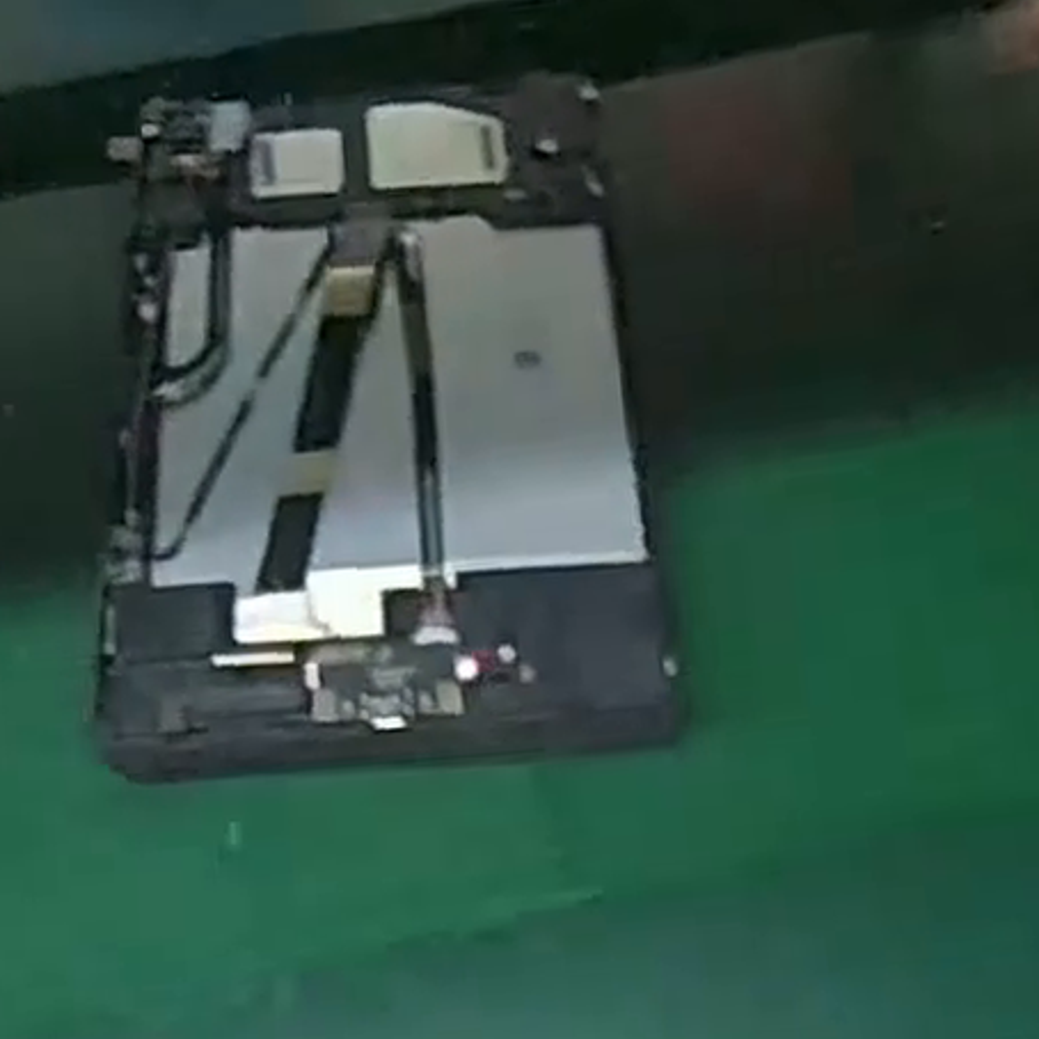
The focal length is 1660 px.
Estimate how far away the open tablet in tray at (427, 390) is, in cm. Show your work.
Edge pixels: (388, 98), (388, 764)
Actual size ≈ 19.5 cm
Size in pixels = 764 − 98 = 666 px
Distance = focal length × actual size / size in pixels = 1660 × 19.5 / 666 = 48.6 cm
